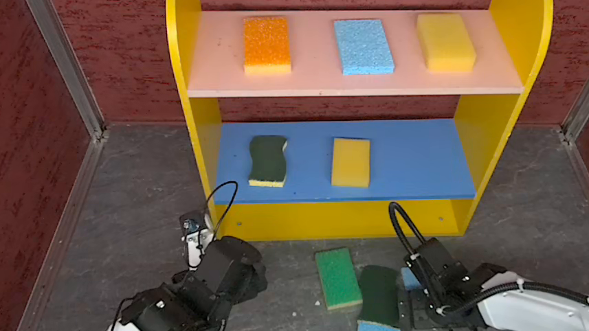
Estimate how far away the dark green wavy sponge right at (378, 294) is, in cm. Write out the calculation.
True size ≈ 11.2 cm
Opposite edges: (378, 266), (378, 322)
Size in the image = 322 - 266 = 56 px
Focal length ≈ 500 px
Depth = focal length * true size / size in the image = 500 * 11.2 / 56 = 100.0 cm
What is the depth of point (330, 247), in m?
1.014
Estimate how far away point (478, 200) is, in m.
0.939
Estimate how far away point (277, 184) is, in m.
0.929
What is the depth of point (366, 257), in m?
1.010
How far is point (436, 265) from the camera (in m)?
0.738
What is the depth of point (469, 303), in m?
0.635
